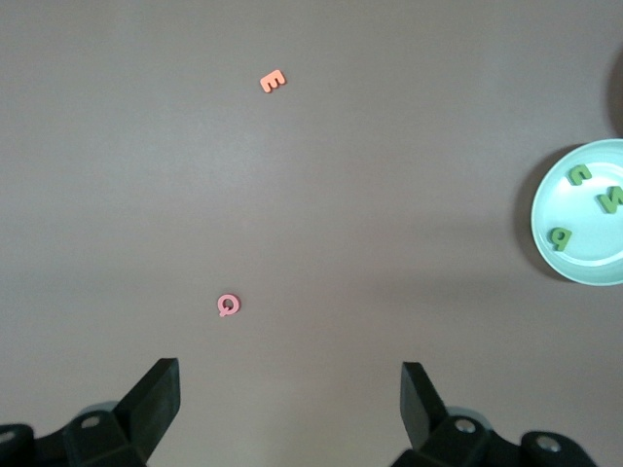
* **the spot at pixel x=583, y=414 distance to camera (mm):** 578
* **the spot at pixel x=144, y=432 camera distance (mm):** 121
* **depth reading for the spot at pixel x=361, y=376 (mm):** 590
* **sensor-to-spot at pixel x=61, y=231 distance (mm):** 585
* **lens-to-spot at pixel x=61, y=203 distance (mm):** 579
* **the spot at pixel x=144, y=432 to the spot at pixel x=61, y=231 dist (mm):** 581
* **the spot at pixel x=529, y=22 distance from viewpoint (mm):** 505
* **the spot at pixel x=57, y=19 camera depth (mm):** 540
